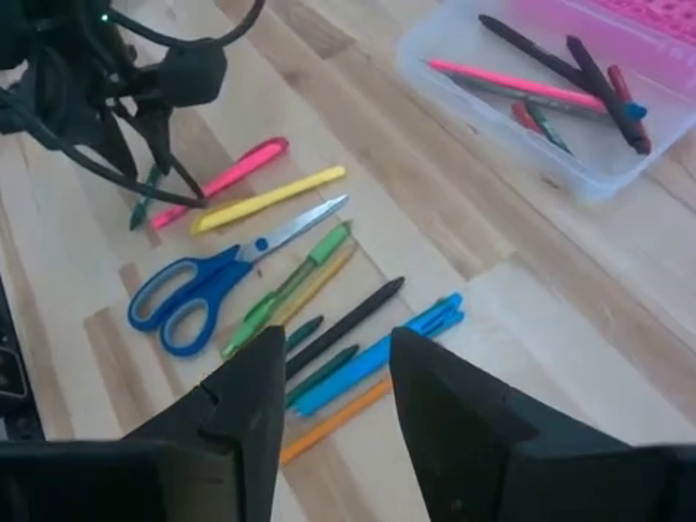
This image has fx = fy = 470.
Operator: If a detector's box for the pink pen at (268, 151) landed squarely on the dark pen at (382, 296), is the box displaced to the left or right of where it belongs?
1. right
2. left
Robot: 1
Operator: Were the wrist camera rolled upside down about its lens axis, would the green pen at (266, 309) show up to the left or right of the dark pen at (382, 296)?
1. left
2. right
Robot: 2
